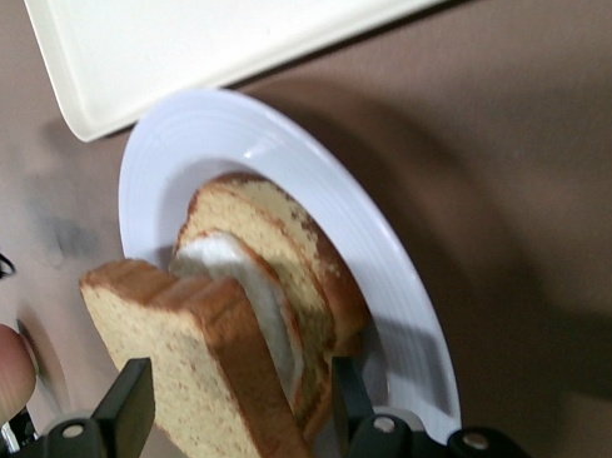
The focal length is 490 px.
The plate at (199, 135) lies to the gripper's left.
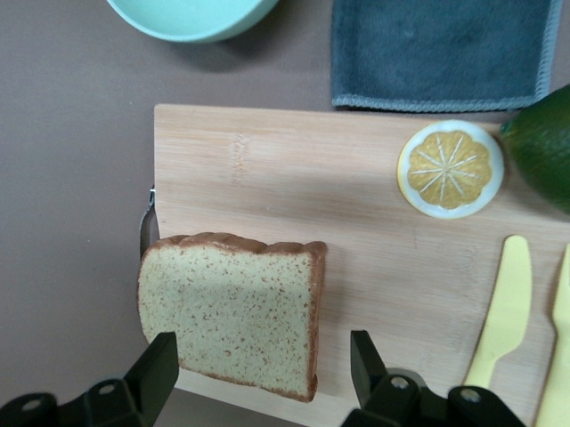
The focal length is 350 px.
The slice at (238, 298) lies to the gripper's left.
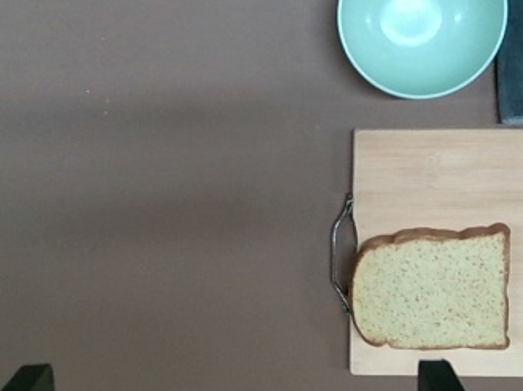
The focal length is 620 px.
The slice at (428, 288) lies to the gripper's right.
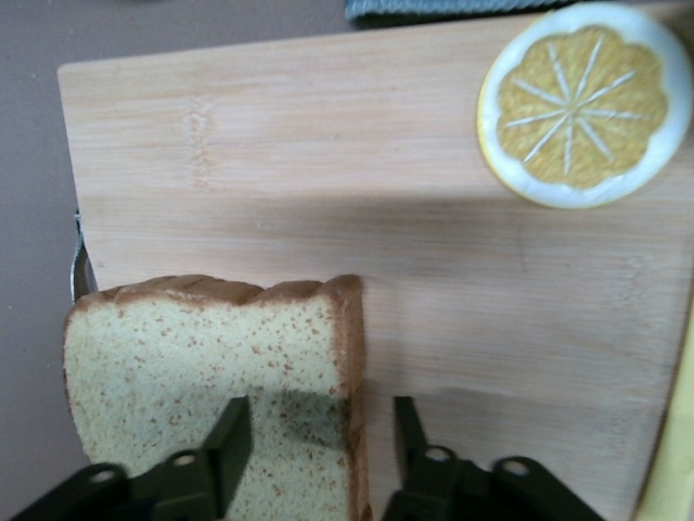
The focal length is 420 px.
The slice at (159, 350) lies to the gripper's left.
